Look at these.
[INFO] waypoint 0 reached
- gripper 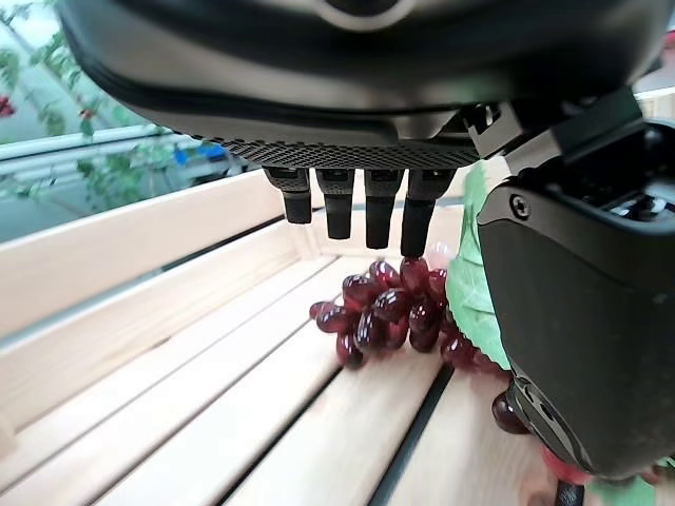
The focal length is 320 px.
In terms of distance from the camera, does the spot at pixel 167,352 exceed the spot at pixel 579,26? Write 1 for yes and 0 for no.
1
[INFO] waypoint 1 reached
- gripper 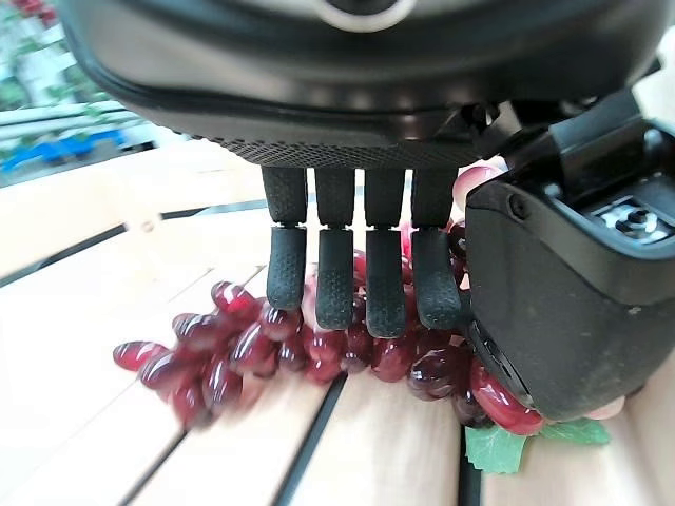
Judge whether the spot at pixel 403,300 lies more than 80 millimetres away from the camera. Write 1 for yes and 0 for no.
1
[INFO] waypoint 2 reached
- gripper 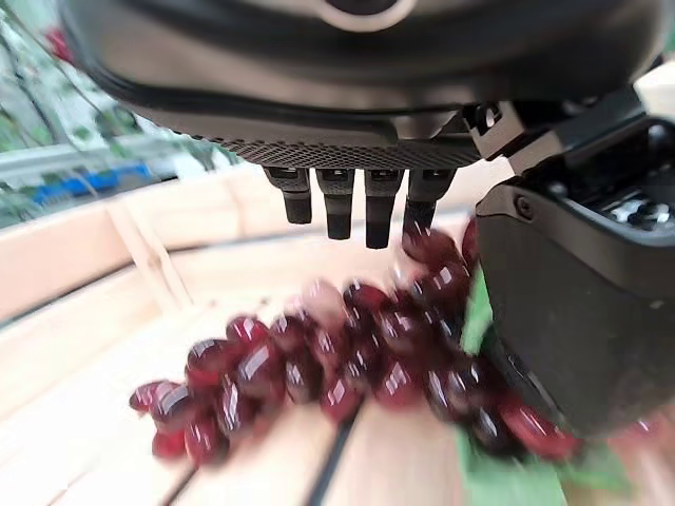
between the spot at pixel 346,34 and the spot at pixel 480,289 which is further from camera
The spot at pixel 480,289
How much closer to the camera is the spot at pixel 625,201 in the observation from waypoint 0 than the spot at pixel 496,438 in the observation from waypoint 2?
64 millimetres
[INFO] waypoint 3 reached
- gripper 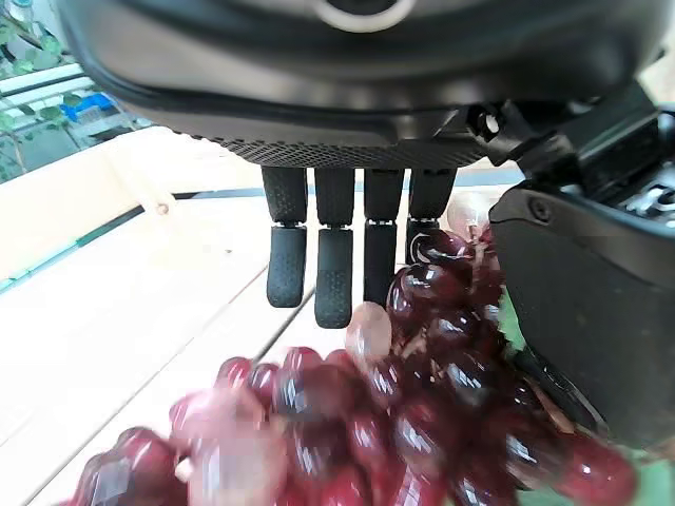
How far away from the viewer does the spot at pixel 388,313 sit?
117 millimetres
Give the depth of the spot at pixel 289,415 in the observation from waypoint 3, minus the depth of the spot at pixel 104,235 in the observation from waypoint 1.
-225 millimetres
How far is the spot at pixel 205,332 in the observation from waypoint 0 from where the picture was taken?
306 millimetres
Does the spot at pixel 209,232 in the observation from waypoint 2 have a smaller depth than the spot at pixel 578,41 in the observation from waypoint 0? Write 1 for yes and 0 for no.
0
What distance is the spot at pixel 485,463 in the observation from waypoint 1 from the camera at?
126 millimetres
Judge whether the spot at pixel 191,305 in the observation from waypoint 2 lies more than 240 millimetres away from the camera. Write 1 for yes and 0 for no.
1
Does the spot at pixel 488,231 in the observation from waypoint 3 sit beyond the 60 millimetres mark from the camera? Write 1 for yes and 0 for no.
1
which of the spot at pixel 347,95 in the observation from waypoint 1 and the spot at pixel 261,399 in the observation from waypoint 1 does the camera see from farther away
The spot at pixel 261,399 in the observation from waypoint 1
